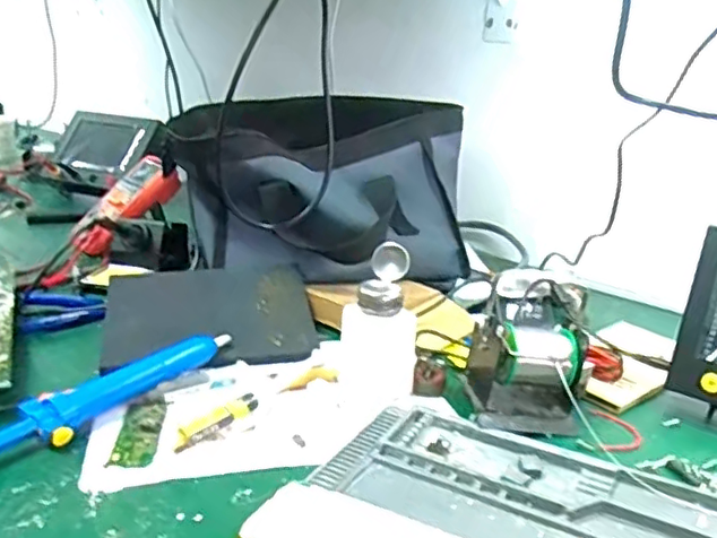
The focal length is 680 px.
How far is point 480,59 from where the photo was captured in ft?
3.336

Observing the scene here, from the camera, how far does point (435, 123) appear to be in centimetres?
84.6

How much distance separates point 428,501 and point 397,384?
0.508 ft

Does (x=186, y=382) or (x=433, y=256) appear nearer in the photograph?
(x=186, y=382)

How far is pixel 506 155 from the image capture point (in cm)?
103.2

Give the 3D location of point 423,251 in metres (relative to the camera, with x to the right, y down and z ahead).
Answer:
(0.081, -0.022, 0.845)

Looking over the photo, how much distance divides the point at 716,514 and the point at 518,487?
5.32 inches

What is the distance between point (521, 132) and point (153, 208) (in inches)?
22.18

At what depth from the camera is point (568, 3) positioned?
930 mm

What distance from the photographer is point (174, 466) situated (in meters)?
0.506

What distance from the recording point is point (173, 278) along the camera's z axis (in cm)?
77.3

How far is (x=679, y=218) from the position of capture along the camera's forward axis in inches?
31.67

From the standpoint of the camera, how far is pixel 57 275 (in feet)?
2.848

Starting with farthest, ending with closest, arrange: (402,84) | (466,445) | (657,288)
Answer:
(402,84)
(657,288)
(466,445)

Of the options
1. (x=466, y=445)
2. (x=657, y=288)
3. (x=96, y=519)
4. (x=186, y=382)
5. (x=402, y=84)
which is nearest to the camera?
(x=96, y=519)

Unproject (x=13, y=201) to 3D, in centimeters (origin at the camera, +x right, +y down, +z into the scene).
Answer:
(-60.0, -11.7, 117.3)

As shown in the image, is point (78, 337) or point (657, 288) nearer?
point (78, 337)

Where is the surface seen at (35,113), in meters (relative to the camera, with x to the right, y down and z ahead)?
(-1.001, -0.482, 2.096)

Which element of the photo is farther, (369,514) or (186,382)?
(186,382)

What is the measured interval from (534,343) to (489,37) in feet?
1.940

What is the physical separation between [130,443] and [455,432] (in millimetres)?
258

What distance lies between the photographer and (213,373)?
23.89 inches

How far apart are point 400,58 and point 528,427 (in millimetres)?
660
